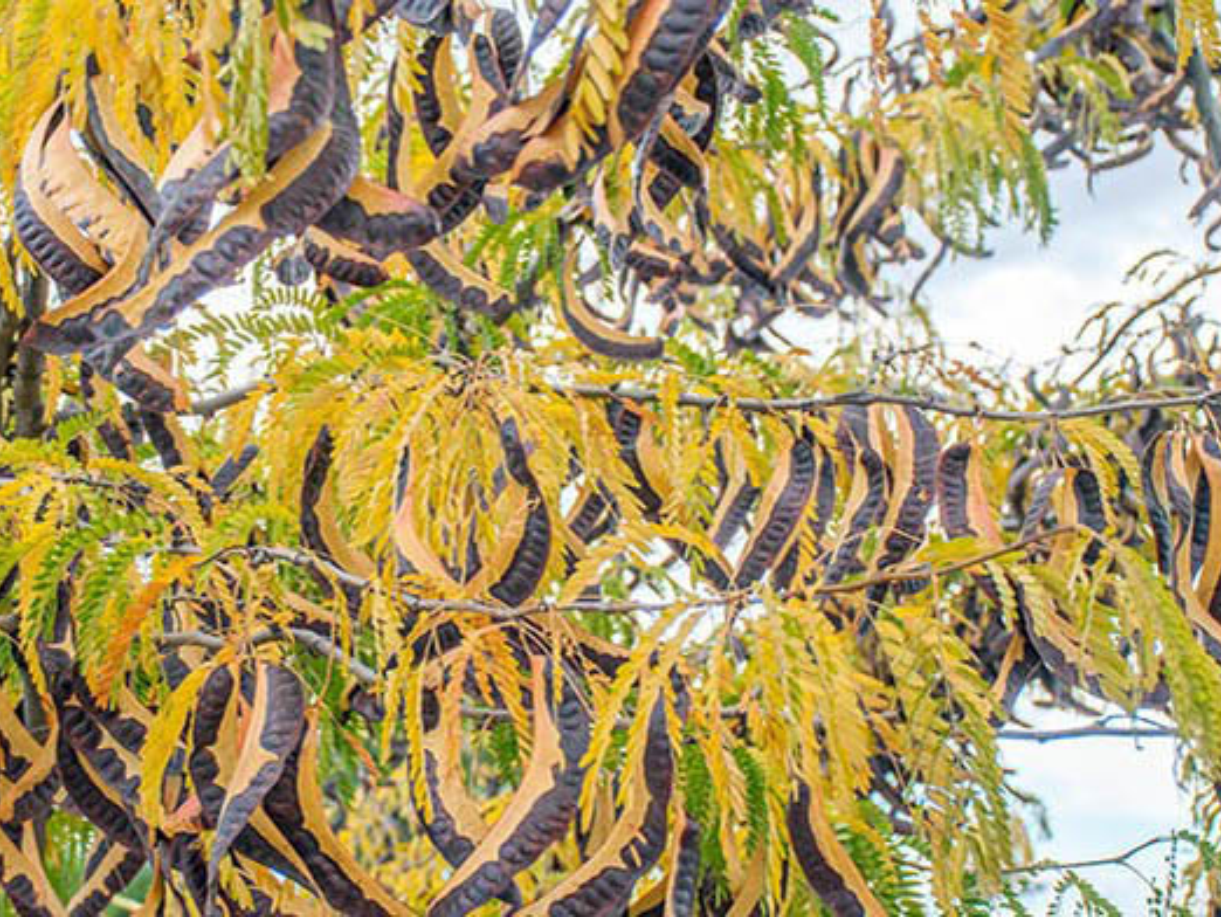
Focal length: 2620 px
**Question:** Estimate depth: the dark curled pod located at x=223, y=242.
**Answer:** Looks like 105 cm.

